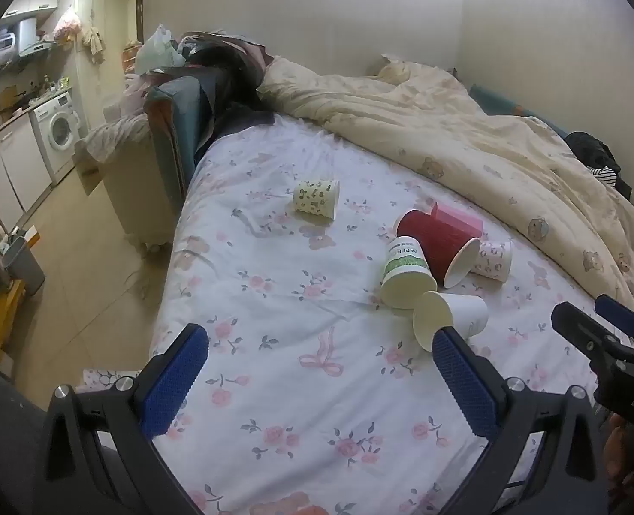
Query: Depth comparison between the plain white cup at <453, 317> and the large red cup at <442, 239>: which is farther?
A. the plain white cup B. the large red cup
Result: B. the large red cup
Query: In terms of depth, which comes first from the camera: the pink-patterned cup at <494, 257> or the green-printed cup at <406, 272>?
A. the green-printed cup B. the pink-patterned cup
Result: A. the green-printed cup
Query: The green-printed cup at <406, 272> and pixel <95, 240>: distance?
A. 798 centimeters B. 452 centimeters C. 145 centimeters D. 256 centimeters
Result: C. 145 centimeters
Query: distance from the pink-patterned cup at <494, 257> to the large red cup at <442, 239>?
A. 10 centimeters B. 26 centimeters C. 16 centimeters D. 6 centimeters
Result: A. 10 centimeters
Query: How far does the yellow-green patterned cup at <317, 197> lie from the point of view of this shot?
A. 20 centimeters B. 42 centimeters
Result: B. 42 centimeters
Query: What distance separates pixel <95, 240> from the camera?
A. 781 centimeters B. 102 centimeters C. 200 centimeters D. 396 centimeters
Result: B. 102 centimeters
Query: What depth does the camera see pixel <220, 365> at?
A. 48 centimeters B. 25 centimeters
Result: B. 25 centimeters
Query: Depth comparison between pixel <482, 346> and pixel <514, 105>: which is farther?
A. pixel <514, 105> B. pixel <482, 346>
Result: A. pixel <514, 105>
